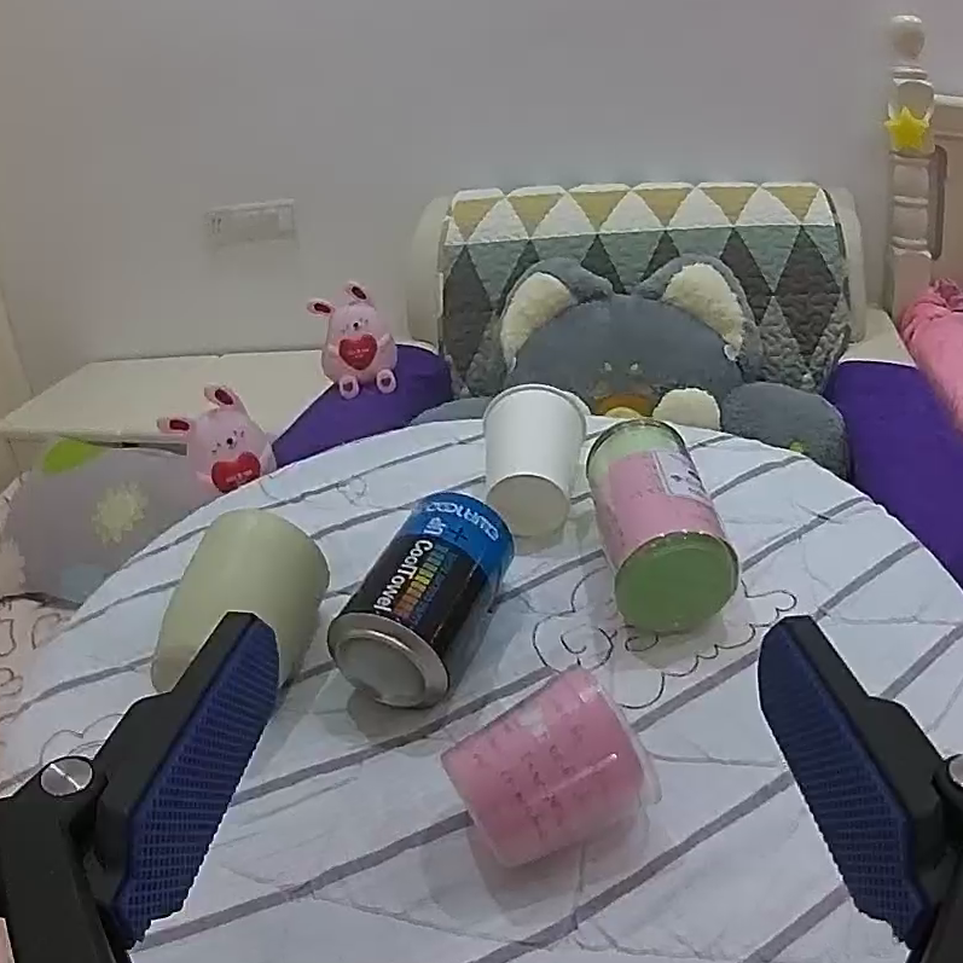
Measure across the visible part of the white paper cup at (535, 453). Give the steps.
Physical span: about 11.1 cm
Endpoints: (535, 384), (535, 545)
Span in pixels = 545 - 384 = 161 px
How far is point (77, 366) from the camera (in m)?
1.78
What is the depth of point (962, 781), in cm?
6.9
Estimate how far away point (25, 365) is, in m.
1.84
